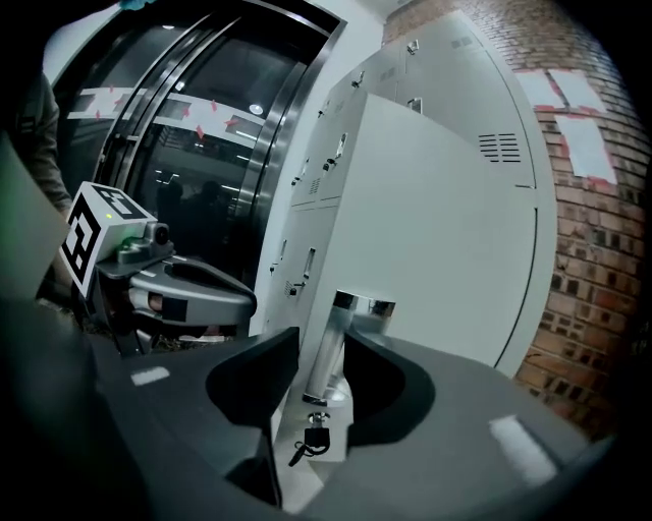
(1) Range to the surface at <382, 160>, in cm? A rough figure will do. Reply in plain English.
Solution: Looking through the camera, the surface at <382, 160> is about 10 centimeters away.
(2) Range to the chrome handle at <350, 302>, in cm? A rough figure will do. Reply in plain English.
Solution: Looking through the camera, the chrome handle at <350, 302> is about 10 centimeters away.
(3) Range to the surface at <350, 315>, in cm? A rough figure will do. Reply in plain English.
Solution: Looking through the camera, the surface at <350, 315> is about 10 centimeters away.
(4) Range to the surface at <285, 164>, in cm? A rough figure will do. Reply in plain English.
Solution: Looking through the camera, the surface at <285, 164> is about 75 centimeters away.
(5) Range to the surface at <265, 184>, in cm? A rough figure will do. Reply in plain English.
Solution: Looking through the camera, the surface at <265, 184> is about 73 centimeters away.
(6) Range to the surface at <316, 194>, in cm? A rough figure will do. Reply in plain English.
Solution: Looking through the camera, the surface at <316, 194> is about 58 centimeters away.
